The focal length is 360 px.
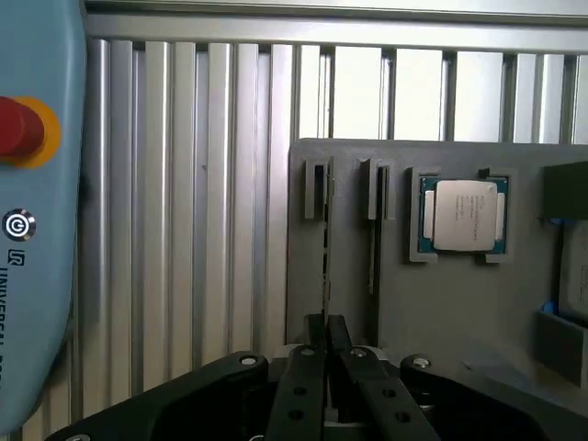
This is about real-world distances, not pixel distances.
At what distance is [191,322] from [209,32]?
18.8 centimetres

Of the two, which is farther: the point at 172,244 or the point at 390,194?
the point at 172,244

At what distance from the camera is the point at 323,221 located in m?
0.225

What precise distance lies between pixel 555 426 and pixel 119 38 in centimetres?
27.9

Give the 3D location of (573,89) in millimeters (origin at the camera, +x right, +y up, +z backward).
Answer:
(185, 89, -236)

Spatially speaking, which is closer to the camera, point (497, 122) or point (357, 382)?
point (357, 382)

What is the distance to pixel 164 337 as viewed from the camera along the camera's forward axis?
23.6 centimetres

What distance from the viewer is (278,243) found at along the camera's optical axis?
234mm

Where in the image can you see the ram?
(323, 266)

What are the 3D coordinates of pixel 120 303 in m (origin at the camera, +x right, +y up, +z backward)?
(-0.113, -0.052, -0.235)

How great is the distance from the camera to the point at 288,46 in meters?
0.231

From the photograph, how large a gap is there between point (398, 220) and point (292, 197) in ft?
0.223

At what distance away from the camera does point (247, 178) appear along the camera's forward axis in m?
0.234

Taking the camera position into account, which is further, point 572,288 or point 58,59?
point 572,288

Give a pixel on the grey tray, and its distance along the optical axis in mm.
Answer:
[441, 313], 231 mm

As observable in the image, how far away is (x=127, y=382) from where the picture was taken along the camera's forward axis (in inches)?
9.29

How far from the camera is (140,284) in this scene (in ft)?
0.776

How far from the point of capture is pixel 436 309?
0.757 ft

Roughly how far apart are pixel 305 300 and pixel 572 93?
223mm
